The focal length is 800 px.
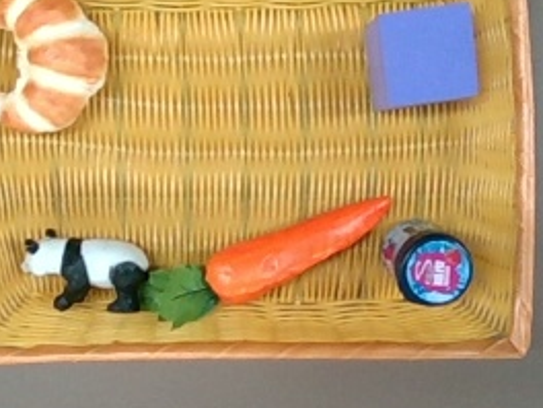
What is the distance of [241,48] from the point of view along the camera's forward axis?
1.927 feet

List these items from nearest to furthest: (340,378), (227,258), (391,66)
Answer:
(391,66) < (227,258) < (340,378)

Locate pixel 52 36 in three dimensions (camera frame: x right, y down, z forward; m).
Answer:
(-0.147, -0.112, 0.536)

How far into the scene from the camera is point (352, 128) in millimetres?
590

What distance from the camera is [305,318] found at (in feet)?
1.90

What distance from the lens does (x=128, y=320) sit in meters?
0.57

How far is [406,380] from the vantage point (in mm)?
605

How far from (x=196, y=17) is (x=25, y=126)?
0.15 meters

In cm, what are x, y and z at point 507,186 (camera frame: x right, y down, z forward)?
(15.9, -1.1, 54.5)

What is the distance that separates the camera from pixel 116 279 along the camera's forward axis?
0.56 meters

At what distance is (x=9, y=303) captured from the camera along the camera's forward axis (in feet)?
1.87

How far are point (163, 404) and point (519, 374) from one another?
0.896 ft

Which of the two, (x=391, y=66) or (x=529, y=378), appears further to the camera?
(x=529, y=378)

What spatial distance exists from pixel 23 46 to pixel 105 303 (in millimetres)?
190

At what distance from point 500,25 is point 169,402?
1.184ft

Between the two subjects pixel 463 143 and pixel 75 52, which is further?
pixel 463 143

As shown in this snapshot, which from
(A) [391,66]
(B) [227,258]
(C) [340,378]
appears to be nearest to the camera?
(A) [391,66]

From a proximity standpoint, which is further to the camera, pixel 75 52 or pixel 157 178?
pixel 157 178

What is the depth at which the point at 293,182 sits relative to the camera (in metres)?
0.59

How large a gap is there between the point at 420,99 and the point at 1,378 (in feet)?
1.22

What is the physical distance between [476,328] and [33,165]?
1.114 feet

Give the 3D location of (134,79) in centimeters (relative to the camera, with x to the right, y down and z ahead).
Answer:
(-10.0, -9.1, 58.6)

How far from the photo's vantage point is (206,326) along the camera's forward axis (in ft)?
1.84
